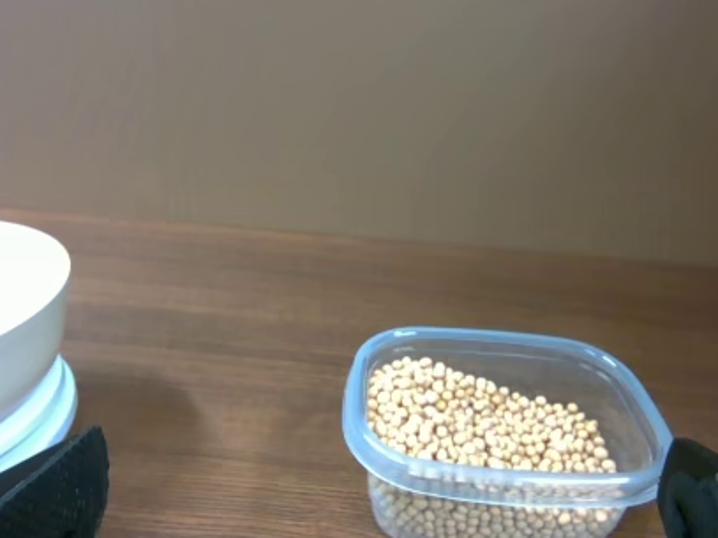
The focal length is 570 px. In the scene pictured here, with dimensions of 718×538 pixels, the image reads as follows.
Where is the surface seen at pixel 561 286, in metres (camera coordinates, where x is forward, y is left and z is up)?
(0.563, -0.203, -0.018)

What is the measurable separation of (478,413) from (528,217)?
0.35 meters

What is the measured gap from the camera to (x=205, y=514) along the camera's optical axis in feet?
1.00

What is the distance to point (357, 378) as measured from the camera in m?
0.30

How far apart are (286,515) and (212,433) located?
0.08 m

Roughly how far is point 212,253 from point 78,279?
121mm

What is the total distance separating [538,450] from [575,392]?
0.181ft

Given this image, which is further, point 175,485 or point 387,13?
point 387,13

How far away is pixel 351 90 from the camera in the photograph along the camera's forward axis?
0.56 m

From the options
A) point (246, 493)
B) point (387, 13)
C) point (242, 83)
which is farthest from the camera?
point (242, 83)

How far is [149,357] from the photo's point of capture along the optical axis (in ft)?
1.38

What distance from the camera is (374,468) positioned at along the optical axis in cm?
25.4

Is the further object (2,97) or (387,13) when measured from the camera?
(2,97)

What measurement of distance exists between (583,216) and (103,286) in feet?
1.59

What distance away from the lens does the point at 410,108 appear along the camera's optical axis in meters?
0.57

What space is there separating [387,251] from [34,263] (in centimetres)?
33.9

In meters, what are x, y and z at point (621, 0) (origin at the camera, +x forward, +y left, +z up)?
(0.513, -0.245, 0.250)

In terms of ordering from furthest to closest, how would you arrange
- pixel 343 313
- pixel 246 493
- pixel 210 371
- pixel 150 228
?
pixel 150 228 → pixel 343 313 → pixel 210 371 → pixel 246 493

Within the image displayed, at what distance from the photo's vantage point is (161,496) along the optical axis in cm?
31.4

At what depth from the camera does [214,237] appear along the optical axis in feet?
2.00

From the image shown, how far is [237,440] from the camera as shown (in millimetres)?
355

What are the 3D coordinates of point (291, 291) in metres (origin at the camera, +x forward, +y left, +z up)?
(0.517, 0.059, -0.020)
